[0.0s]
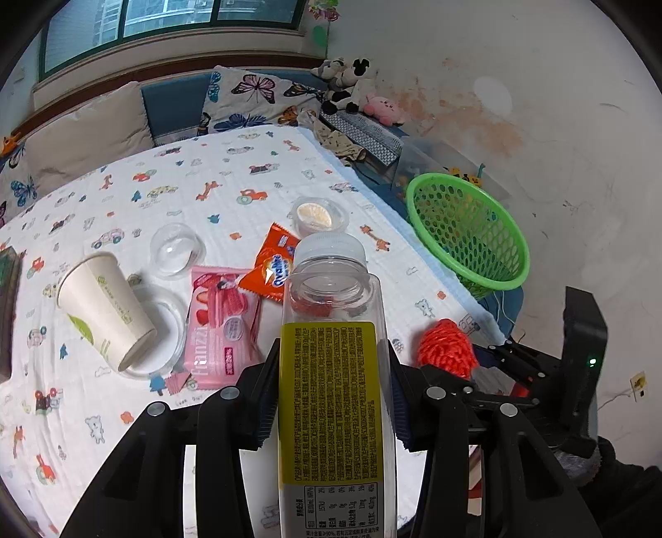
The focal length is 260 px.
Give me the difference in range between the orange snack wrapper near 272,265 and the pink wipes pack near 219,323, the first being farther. Close to 4.1 cm.
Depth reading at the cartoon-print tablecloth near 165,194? About 30.7 cm from the camera.
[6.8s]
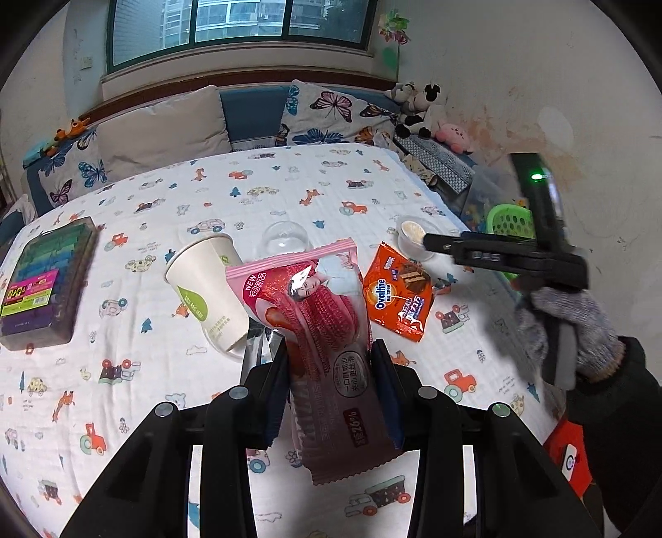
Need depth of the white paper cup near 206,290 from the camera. It's 17.8 cm away.
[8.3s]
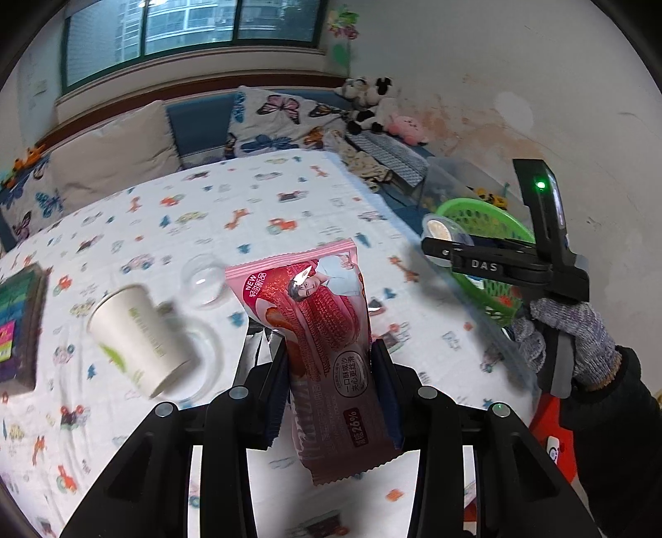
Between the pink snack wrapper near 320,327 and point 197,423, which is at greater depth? The pink snack wrapper near 320,327 is more distant.
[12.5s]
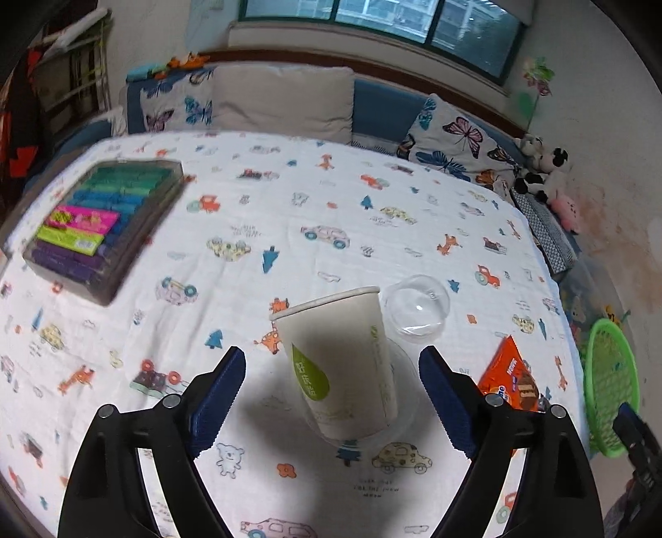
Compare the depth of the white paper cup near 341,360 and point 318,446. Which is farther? I think point 318,446.
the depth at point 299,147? I'd say 39.5 cm.
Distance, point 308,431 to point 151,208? I get 28.1 cm.
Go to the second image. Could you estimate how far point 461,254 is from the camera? I'd say 18.9 cm.
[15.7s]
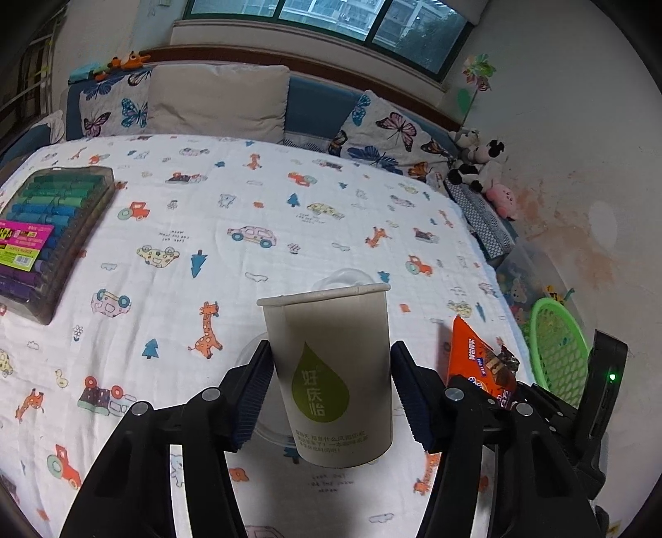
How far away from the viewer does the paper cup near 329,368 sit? 9.1 cm from the camera.
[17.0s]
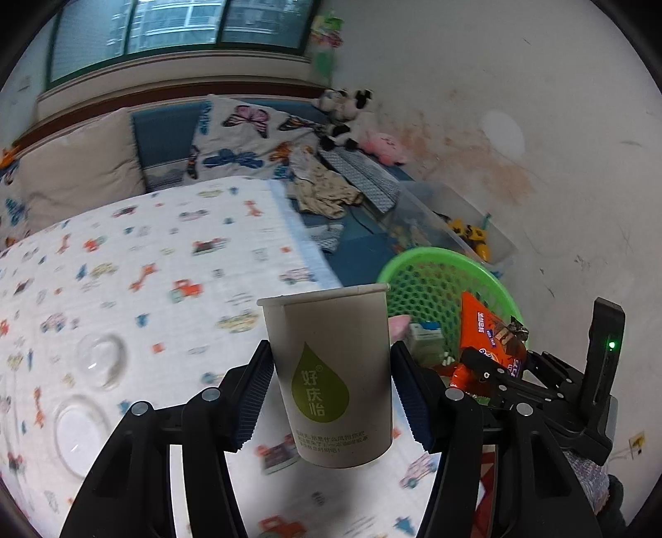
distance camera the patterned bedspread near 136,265 About 28.1 cm from the camera.
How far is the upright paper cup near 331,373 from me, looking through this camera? The upright paper cup near 331,373 sits about 9.1 cm away.
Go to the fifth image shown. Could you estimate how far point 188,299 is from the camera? The camera is 20.1 cm from point 188,299.
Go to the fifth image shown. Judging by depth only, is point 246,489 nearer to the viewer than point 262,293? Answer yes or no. yes
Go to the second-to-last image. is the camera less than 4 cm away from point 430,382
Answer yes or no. no
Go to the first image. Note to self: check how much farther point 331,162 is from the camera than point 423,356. It's 23.0 cm farther away.
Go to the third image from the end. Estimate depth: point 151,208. 23.3 cm, roughly.
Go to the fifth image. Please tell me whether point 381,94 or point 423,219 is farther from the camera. Point 381,94 is further.
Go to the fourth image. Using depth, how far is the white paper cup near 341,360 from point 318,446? I'd say 8.4 cm.
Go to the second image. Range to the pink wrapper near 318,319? Estimated at 11.3 cm.
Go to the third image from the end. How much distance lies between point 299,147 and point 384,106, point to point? It's about 79.8 cm.
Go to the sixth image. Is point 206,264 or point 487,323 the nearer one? Should be point 487,323.
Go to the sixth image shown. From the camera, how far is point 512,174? The camera is 68.6 cm from point 512,174.
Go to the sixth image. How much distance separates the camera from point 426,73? Estimated at 79.2 cm.
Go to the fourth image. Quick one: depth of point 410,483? About 14.6 cm.
